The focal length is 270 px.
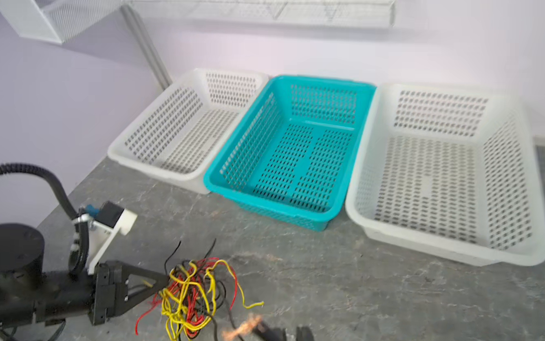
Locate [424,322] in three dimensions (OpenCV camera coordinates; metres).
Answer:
(0.230, 0.214, 0.388)

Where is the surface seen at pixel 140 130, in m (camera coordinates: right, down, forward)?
(-0.318, -0.088, 0.693)

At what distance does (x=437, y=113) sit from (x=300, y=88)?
12.26 inches

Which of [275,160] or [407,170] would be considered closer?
[407,170]

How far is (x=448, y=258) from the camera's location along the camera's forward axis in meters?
0.44

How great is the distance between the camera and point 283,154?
0.66 m

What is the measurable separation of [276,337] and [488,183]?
0.57m

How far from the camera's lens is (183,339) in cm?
44.6

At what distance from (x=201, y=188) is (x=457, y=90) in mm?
560

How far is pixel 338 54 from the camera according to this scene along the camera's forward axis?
0.66 meters

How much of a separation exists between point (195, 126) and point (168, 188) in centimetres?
20.1

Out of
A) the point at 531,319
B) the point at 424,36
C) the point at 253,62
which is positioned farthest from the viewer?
the point at 253,62

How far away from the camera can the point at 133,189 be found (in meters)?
0.70

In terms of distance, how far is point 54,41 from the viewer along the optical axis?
23.34 inches

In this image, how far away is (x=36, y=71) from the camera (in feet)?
2.27

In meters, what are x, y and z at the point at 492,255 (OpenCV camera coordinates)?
(0.284, 0.103, 0.331)

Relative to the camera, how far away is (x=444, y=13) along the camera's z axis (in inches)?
20.25

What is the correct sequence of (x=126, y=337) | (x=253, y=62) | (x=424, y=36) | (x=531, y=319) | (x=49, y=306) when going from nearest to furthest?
(x=49, y=306) → (x=531, y=319) → (x=126, y=337) → (x=424, y=36) → (x=253, y=62)

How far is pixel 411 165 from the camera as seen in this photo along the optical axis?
56.4 cm

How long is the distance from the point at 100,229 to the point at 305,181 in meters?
0.38

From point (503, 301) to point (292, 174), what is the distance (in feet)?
1.38

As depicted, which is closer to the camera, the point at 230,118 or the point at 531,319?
the point at 531,319
